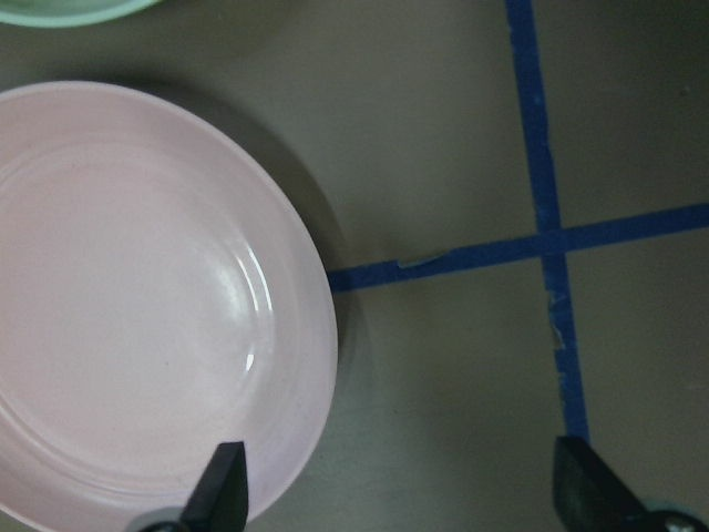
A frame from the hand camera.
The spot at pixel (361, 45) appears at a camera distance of 0.205 m.
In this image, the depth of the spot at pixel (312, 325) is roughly 0.216 m.
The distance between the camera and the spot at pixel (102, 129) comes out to 0.205 m.
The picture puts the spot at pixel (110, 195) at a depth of 0.219 m.
